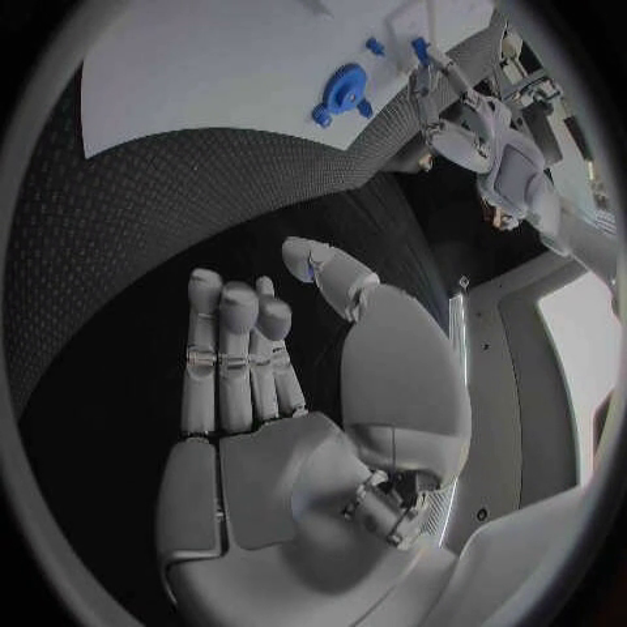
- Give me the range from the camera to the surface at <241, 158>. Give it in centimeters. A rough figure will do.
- I'd estimate 17 centimeters.
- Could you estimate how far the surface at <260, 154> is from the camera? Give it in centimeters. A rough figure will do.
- I'd estimate 19 centimeters.
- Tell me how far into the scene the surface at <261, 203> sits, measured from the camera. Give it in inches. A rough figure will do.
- Around 11 inches.
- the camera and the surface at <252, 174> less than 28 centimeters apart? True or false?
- true
